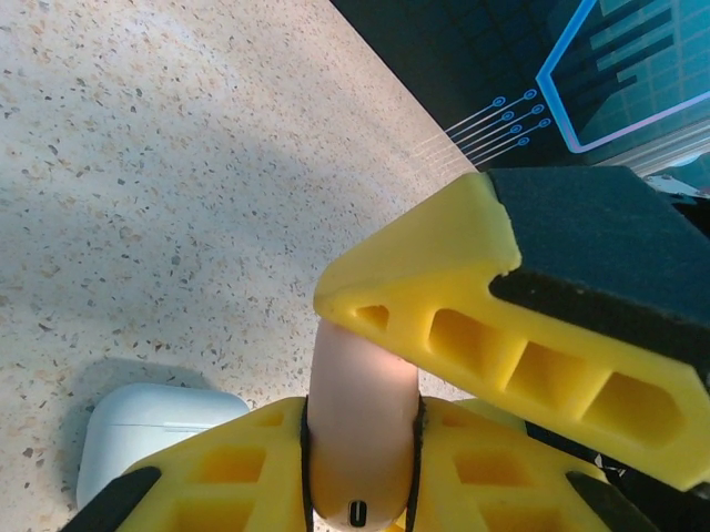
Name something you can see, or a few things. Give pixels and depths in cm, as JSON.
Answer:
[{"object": "pink case", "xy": [361, 410], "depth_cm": 7.5}, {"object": "white case", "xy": [143, 439], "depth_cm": 13.2}]

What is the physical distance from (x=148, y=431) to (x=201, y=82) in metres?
0.19

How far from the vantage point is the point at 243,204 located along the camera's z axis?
0.24 m

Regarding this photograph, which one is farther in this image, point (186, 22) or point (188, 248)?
point (186, 22)

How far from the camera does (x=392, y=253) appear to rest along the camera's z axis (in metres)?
0.07

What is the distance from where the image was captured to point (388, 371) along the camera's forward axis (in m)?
0.08

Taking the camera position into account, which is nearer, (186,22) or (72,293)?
(72,293)

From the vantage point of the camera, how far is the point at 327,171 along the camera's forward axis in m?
0.32

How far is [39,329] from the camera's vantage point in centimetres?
13.7

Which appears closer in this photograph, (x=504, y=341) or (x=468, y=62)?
(x=504, y=341)

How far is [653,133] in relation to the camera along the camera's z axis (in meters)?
0.70

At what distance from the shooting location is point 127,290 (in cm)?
16.5

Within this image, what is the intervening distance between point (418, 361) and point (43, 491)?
0.412ft

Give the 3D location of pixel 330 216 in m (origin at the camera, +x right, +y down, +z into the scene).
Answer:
(-0.017, -0.034, 0.303)

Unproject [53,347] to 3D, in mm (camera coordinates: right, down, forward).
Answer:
(-98, 27, 139)

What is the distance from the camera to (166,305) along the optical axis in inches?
6.98

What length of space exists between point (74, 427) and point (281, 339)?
0.336 ft

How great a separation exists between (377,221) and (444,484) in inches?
12.09
